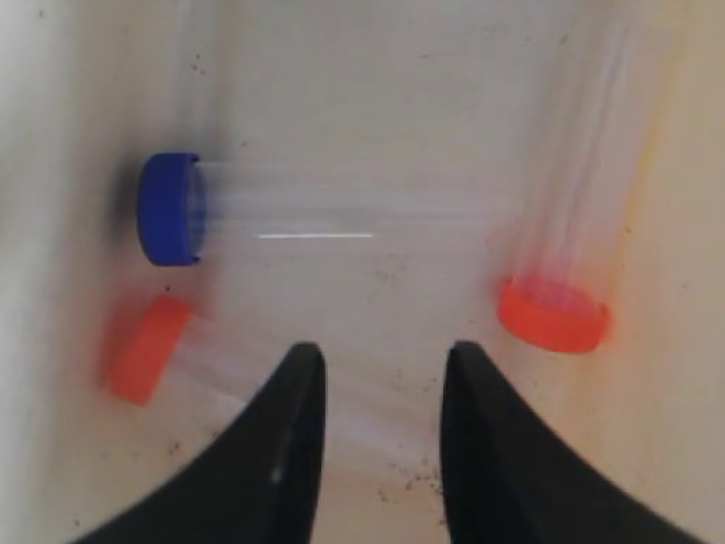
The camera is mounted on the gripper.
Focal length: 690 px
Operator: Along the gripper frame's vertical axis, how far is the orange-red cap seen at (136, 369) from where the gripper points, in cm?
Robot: Down 5.1 cm
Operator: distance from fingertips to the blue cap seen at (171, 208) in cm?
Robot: Approx. 10.4 cm
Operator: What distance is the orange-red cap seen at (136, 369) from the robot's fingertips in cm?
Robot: Approx. 12.6 cm
